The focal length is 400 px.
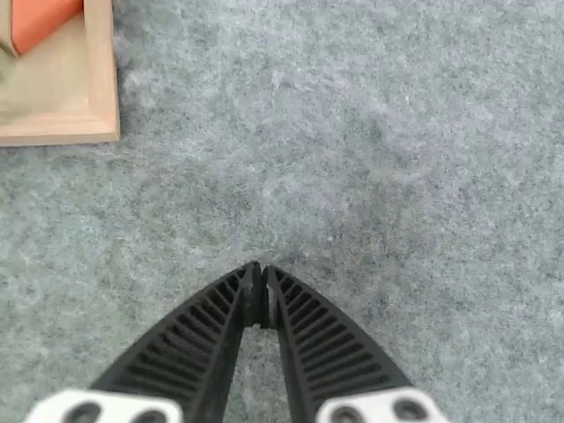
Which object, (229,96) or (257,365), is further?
(229,96)

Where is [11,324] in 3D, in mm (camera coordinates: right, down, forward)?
(-89, 36, 126)

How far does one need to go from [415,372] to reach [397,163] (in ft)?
0.291

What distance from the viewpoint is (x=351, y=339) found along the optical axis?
98mm

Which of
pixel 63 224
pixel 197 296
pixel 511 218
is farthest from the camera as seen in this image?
pixel 511 218

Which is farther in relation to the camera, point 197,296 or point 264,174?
point 264,174

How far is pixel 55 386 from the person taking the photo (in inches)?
4.93

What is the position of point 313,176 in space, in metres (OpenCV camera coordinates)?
(0.009, -0.015, 0.168)

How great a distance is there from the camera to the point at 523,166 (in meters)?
0.200

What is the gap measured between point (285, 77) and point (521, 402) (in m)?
0.171

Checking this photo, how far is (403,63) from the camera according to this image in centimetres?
19.8

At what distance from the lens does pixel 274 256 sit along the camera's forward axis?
155mm

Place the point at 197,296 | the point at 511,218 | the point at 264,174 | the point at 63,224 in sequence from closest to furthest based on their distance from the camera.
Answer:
the point at 197,296 < the point at 63,224 < the point at 264,174 < the point at 511,218

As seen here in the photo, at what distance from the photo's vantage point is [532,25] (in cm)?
23.2

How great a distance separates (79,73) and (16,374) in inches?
4.20

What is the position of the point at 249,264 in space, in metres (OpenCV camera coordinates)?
(-0.014, 0.017, 0.131)

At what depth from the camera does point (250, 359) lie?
14.2cm

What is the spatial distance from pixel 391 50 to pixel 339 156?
6.7cm

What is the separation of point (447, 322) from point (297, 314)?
0.089 m

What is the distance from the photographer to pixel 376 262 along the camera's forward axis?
16.6cm

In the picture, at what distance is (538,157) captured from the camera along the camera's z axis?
0.672 feet

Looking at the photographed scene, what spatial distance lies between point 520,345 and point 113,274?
16.9 centimetres

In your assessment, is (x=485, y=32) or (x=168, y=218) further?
(x=485, y=32)
